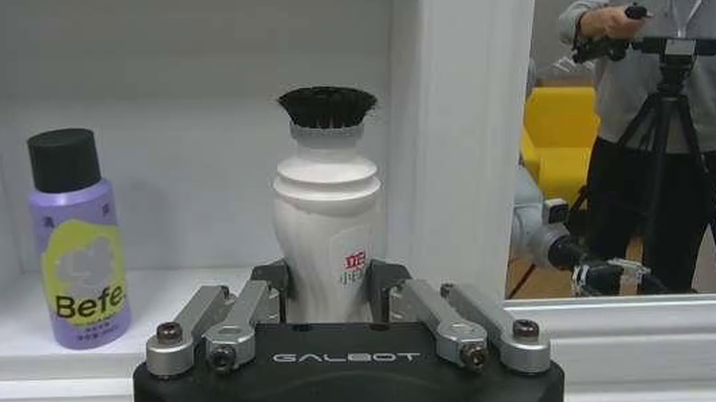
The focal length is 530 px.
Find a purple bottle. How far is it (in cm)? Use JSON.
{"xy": [72, 205], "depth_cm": 28.0}
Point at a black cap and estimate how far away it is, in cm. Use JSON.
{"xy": [62, 154], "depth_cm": 27.8}
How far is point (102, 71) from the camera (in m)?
0.34
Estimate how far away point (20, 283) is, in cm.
36.7
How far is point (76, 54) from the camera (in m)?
0.34
